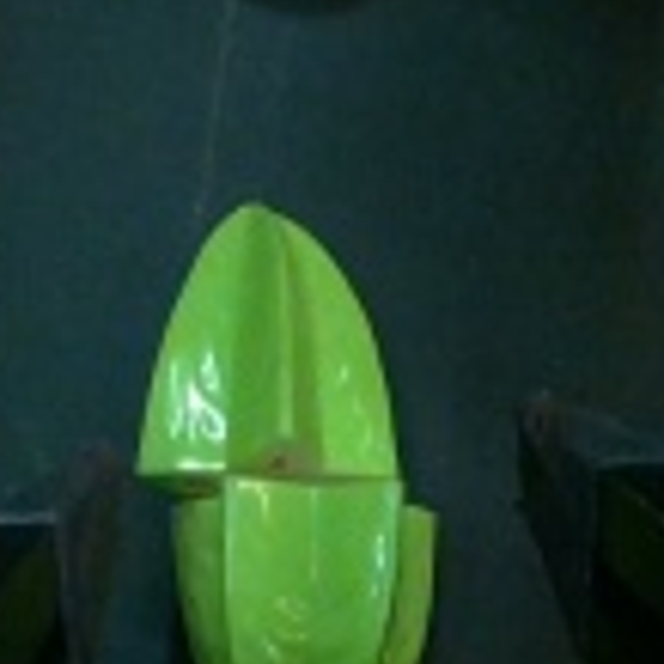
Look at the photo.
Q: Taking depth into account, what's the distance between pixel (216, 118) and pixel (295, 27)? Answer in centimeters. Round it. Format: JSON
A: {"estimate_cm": 2}
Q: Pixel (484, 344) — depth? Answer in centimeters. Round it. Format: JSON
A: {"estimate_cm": 19}
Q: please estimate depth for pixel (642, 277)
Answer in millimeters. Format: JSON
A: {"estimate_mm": 197}
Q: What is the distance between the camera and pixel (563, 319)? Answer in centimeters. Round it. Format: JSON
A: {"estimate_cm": 19}
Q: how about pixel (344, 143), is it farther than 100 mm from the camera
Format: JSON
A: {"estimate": true}
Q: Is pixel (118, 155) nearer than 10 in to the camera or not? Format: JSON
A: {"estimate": true}
